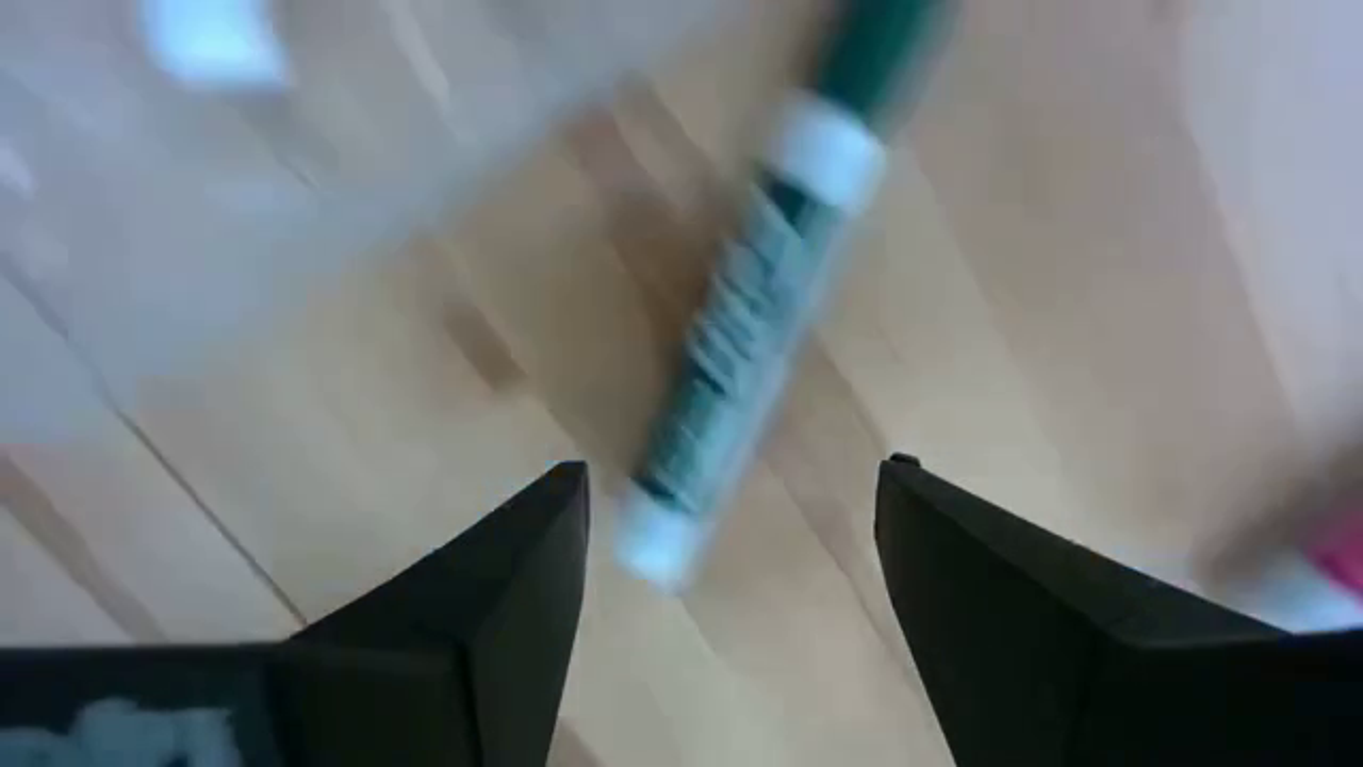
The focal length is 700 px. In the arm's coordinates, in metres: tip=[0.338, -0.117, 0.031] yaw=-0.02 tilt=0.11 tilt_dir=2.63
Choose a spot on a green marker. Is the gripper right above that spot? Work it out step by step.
Green marker: pixel (761, 303)
Where the gripper would land: (747, 415)
Offset right in the picture ≈ 0.003 m
Offset up in the picture ≈ 0.024 m
Picture right, in the arm's axes = (cos(yaw), sin(yaw)) = (cos(-0.02), sin(-0.02)) = (1.000, -0.020)
Picture up, in the arm's axes = (-sin(yaw), cos(yaw)) = (0.020, 1.000)
Move = offset right × picture right + offset up × picture up = 0.003 × (1.000, -0.020) + 0.024 × (0.020, 1.000) = (0.003, 0.024) m
Goal = tip + move = (0.338, -0.117) + (0.003, 0.024) = (0.341, -0.093) m
Length of the move = √(0.003² + 0.024²) = 0.024 m
Lined up (within 0.02 m)? 0.024 ≥ 0.02, so no
